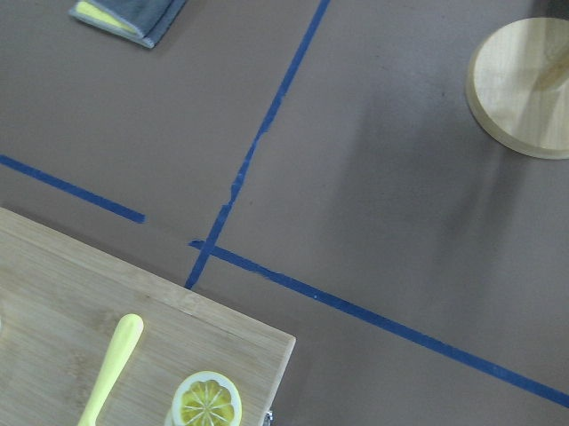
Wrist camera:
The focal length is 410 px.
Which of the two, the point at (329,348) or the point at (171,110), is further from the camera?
the point at (171,110)

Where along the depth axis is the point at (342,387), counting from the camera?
about 355 millimetres

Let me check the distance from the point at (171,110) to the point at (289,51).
about 142 millimetres

